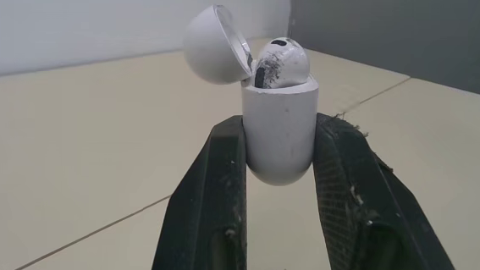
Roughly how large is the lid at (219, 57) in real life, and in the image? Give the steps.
Real size ≈ 1.9 cm
Edge pixels: (196, 16), (233, 82)
Size in pixels = sqrt((233 - 196)^2 + (82 - 16)^2) = 76 px
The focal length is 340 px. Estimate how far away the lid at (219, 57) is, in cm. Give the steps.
Depth = focal length * real size / size in pixels = 340 * 1.9 / 76 = 8.5 cm
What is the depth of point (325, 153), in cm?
7.7
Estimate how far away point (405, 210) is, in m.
0.061
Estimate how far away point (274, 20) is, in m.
0.968
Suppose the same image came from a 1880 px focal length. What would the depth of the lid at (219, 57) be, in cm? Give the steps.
Depth = focal length * real size / size in pixels = 1880 * 1.9 / 76 = 47.0 cm
